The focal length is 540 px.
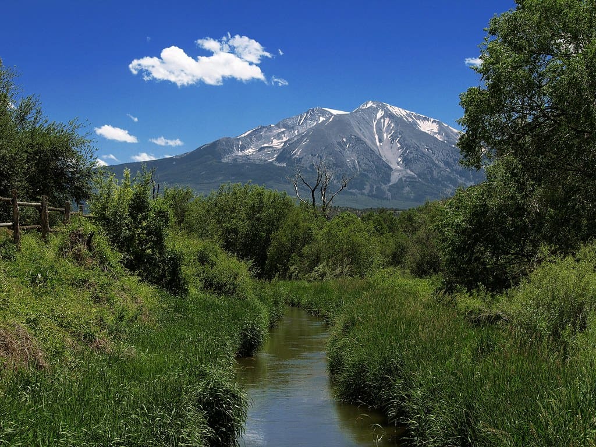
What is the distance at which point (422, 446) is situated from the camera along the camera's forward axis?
9352 millimetres

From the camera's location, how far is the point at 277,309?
103 ft

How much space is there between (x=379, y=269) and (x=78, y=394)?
127 feet

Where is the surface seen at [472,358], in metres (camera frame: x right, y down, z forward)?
(3.41, 2.63, 10.59)

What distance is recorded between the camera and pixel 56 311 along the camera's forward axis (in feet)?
39.3

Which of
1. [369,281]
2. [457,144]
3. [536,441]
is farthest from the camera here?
[369,281]

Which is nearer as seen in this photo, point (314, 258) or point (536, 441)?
point (536, 441)

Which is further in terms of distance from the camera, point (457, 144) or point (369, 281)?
point (369, 281)

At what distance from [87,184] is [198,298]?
18.7 m

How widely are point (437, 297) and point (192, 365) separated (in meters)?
11.8

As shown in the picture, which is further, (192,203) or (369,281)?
(192,203)

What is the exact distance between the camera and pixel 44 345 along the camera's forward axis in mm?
10156

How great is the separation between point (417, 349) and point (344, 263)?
125 ft

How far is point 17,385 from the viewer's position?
26.2 ft

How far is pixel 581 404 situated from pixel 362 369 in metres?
6.70

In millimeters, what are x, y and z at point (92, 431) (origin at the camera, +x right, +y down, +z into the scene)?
(-2606, 2643, 6883)

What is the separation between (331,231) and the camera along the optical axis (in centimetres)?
5256

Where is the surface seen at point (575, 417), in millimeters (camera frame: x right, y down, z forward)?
(3317, 2321, 6480)

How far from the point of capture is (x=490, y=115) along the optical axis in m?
21.1

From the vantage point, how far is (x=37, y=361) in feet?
31.0

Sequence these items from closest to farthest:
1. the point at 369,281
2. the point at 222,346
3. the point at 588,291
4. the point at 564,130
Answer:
the point at 588,291, the point at 222,346, the point at 564,130, the point at 369,281

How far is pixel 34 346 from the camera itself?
977 centimetres

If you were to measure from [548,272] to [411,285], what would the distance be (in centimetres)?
1736
